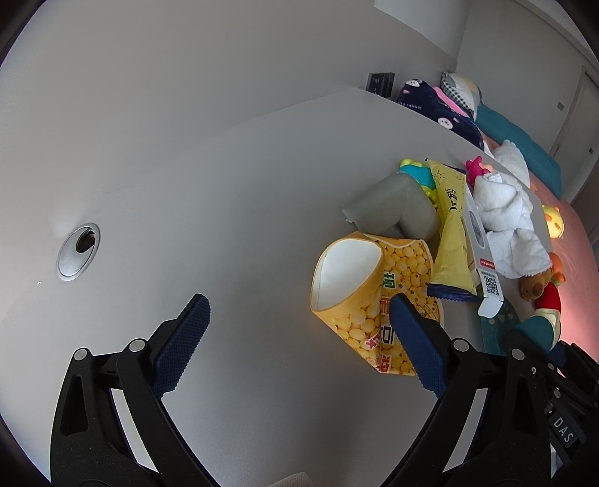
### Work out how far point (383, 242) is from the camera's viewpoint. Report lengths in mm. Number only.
152

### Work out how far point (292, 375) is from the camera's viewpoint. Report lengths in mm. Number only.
114

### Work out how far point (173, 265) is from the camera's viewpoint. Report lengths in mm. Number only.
148

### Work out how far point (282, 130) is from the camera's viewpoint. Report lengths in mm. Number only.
272

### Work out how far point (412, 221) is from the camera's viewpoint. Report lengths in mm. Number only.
160

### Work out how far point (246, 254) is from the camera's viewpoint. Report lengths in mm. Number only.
159

